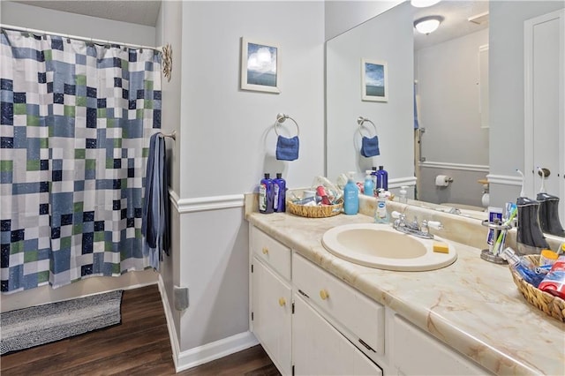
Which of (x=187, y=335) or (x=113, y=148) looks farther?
(x=113, y=148)

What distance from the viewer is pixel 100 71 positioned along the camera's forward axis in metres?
2.40

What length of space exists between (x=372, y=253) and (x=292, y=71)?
3.85ft

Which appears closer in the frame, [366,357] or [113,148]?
[366,357]

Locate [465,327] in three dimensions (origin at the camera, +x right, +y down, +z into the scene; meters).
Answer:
(0.38, 0.29, 0.64)

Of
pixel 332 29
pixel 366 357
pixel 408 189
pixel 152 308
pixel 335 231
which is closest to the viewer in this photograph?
pixel 366 357

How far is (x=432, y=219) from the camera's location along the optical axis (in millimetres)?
1345

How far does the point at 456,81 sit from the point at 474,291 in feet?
2.91

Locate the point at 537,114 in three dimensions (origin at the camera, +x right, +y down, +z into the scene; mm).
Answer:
(868, -251, 1041)

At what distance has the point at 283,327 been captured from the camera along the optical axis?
139 cm

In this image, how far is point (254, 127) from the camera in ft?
5.77

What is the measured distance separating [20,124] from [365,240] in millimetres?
2434

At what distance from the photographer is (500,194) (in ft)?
3.84

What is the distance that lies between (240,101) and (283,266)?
0.93m

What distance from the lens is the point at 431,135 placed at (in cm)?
142

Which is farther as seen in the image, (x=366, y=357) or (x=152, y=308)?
(x=152, y=308)

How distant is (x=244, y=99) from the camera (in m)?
1.72

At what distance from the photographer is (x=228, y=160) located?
1690 millimetres

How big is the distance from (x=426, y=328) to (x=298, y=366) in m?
0.76

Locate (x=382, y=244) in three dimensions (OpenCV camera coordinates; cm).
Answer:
(44, 25, 136)

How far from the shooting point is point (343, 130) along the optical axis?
6.29 feet

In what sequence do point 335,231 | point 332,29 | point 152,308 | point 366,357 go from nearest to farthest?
point 366,357 → point 335,231 → point 332,29 → point 152,308

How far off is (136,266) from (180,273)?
1.25 m
